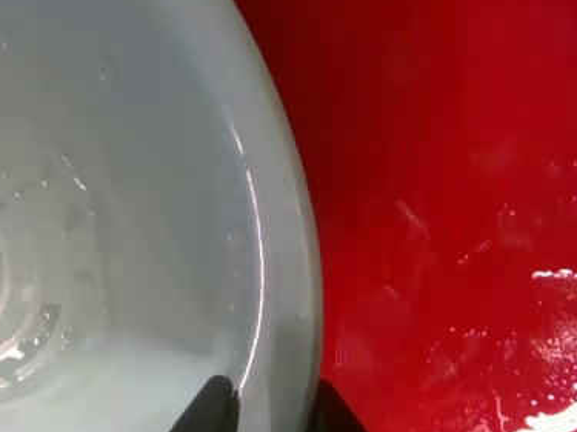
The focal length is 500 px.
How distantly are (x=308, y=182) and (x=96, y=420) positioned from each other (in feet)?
0.258

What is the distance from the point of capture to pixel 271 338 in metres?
0.103

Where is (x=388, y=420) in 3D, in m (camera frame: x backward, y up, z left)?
(-0.110, -0.045, -0.022)

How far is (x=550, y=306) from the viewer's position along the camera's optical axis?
0.317 feet

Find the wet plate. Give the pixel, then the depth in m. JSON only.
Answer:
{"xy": [10, 222], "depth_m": 0.106}

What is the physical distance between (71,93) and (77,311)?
0.048m

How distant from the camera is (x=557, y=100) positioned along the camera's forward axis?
0.281ft

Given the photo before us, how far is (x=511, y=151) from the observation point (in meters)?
0.089

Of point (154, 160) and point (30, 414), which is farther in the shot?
point (30, 414)

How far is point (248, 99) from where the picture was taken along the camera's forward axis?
0.303 ft

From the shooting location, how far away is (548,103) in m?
0.086

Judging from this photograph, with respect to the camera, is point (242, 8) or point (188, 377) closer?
point (242, 8)

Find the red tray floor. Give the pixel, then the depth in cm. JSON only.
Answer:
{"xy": [517, 176], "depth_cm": 9.0}

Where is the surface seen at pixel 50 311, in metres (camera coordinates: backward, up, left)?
(-0.111, -0.022, 0.055)

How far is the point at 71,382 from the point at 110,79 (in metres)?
0.072

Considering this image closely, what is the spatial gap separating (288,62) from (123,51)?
0.031m

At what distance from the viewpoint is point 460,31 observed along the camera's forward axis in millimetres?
85

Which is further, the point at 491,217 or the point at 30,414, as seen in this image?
the point at 30,414

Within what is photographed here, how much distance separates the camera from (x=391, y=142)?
0.302 ft
